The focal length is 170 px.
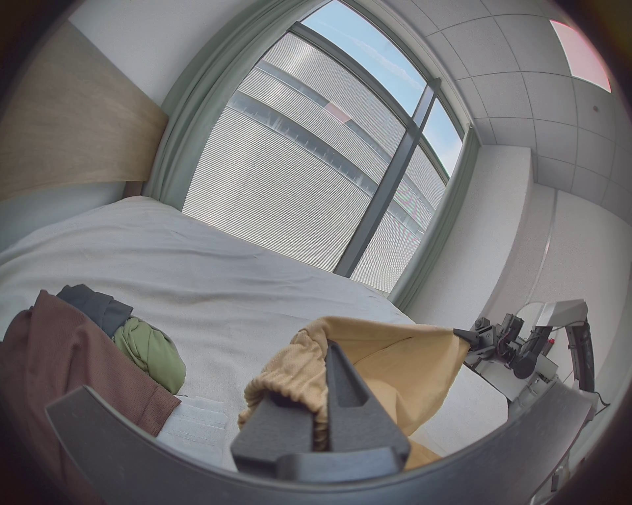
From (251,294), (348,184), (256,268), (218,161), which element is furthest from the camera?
(348,184)

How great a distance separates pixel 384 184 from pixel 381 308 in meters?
1.069

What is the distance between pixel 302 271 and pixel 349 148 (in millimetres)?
1027

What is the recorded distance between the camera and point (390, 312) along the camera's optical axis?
1107 mm

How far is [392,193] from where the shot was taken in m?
1.380

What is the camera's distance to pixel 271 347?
0.347 metres

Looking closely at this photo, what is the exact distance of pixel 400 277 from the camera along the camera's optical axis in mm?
1789

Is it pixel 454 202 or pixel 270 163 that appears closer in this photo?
pixel 270 163

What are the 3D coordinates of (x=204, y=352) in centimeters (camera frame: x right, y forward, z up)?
(-20.0, 24.5, -18.0)

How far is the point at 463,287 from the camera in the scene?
4.889 feet

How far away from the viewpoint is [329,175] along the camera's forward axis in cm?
124.1

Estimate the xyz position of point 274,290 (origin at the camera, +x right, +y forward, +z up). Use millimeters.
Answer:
(-152, 606, -139)

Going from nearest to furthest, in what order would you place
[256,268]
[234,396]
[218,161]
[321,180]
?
1. [234,396]
2. [256,268]
3. [218,161]
4. [321,180]

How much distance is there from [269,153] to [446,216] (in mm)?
1926

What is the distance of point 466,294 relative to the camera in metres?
1.446

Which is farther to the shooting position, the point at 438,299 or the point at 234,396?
the point at 438,299

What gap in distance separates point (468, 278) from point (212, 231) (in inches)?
93.16

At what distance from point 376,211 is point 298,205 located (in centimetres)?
69.0

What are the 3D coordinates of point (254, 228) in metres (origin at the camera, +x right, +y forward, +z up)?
(-0.422, 1.142, 0.168)

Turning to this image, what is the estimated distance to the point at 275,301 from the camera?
53.9 centimetres

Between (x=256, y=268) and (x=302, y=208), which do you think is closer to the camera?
(x=256, y=268)

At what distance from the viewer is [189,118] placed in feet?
2.057

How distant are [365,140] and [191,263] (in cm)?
149.2
